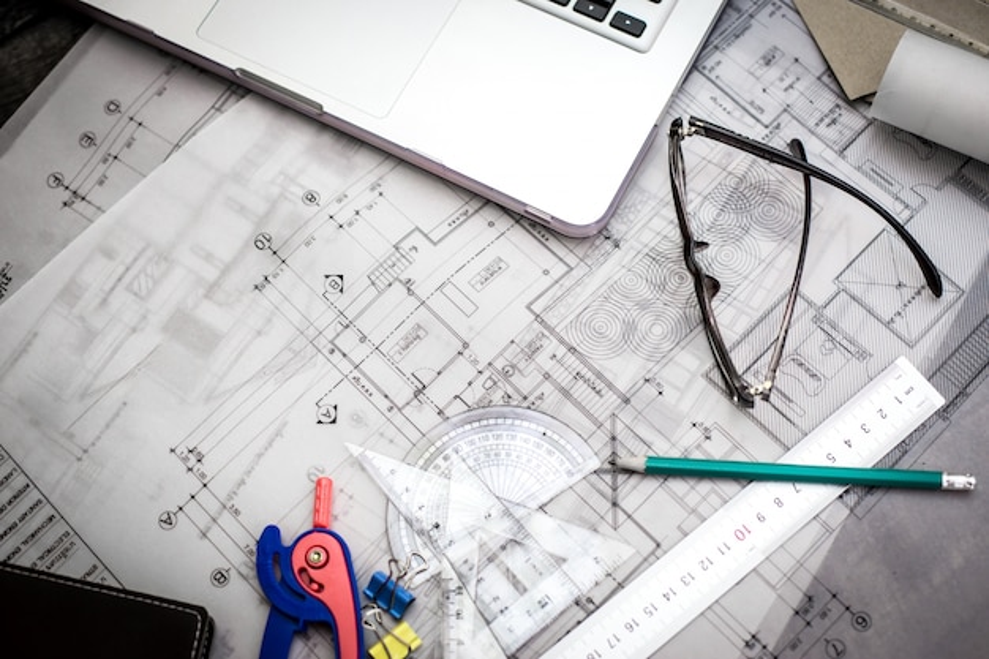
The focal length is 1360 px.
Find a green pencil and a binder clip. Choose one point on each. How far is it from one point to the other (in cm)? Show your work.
Green pencil: at (795, 471), depth: about 61.6 cm
Binder clip: at (392, 585), depth: about 60.8 cm
Offset in the image plane: about 18.8 cm
Depth offset = 61.6 - 60.8 = 0.8 cm
Straight-line distance = sqrt(offset in the image plane^2 + depth offset^2) = sqrt(18.8^2 + 0.8^2) = 18.8 cm
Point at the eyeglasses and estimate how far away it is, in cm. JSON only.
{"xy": [711, 285], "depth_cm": 64.5}
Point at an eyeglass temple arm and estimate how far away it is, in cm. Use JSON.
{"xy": [795, 285], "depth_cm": 64.5}
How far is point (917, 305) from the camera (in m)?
0.649
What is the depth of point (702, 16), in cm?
67.1
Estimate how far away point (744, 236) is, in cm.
66.4
